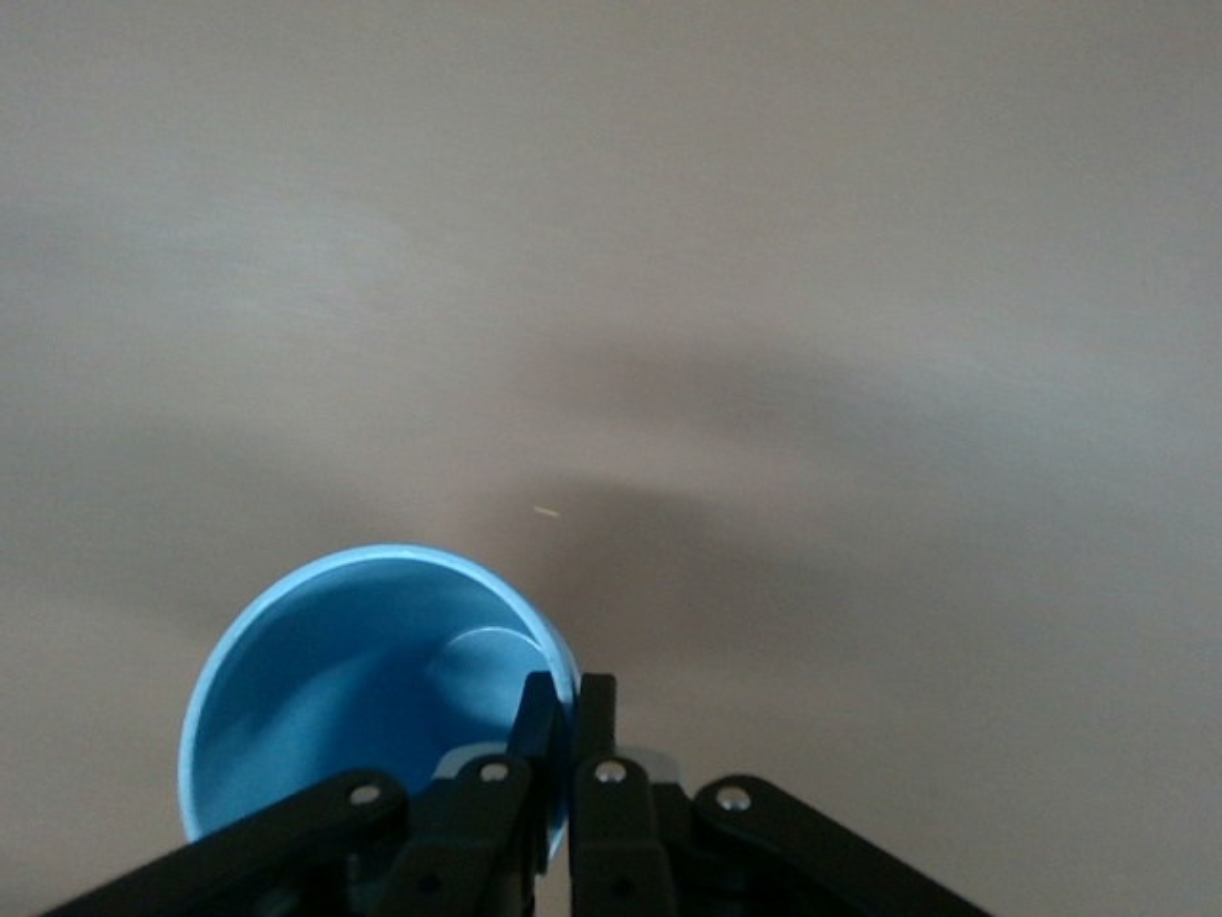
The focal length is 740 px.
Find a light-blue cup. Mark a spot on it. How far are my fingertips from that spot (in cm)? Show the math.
Where the fingertips would meet: pixel (570, 746), depth ≈ 16.4 cm
Light-blue cup: pixel (384, 658), depth ≈ 19.9 cm
Ahead = object depth − fingertip depth = 19.9 − 16.4 = 3.5 cm
Right of the fingertips ≈ -5.2 cm
Down from the fingertips ≈ -1.1 cm
Straight-line distance = √(ahead² + right² + down²) = √(3.5² + (-5.2)² + (-1.1)²) = 6.4 cm
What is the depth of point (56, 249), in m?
0.268
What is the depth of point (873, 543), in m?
0.310
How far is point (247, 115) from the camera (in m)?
0.266
